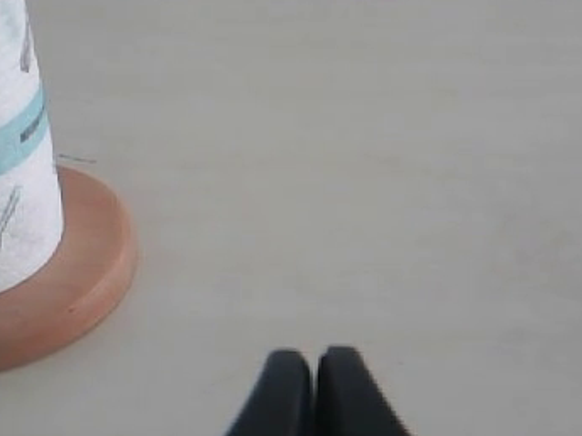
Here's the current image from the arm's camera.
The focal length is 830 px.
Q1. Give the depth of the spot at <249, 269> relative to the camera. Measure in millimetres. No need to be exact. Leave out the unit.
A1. 399

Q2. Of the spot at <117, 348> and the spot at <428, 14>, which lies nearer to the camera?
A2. spot at <117, 348>

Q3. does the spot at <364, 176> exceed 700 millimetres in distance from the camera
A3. Nope.

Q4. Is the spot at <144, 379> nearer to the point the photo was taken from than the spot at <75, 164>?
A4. Yep.

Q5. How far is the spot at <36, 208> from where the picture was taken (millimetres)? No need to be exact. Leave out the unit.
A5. 343

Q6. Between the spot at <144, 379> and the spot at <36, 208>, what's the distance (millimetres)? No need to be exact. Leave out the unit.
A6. 82

